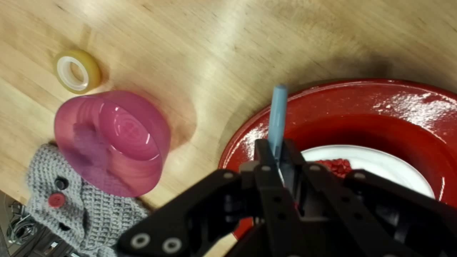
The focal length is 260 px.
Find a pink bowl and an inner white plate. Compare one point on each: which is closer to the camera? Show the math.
Pink bowl: pixel (153, 118), depth ≈ 25.9 cm
Inner white plate: pixel (385, 169), depth ≈ 22.9 cm
Comparison: 22.9 < 25.9
Closer: inner white plate
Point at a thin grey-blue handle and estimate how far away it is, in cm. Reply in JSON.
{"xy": [277, 114], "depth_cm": 15.1}
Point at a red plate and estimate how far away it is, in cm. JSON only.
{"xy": [357, 102], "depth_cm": 20.2}
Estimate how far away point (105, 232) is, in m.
0.354
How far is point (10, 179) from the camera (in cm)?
41.5
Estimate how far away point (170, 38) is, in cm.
23.6
